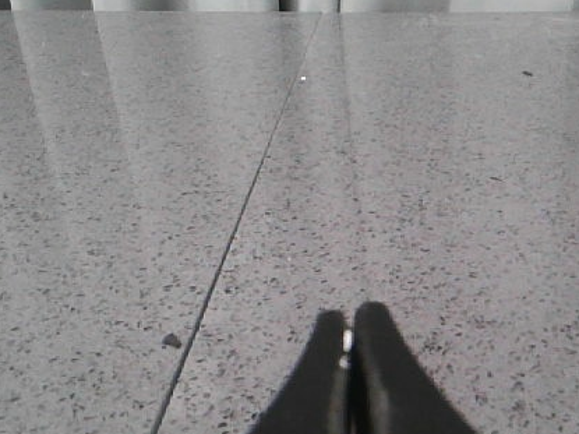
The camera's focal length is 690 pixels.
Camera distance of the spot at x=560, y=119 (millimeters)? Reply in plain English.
In camera coordinates, the spot at x=560, y=119 has a depth of 405 millimeters.
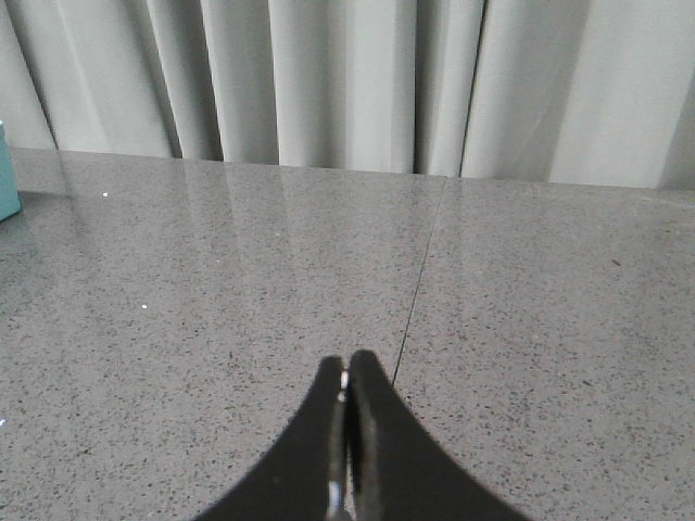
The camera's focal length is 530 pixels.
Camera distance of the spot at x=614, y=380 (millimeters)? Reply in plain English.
In camera coordinates, the spot at x=614, y=380 has a depth of 355 millimeters.
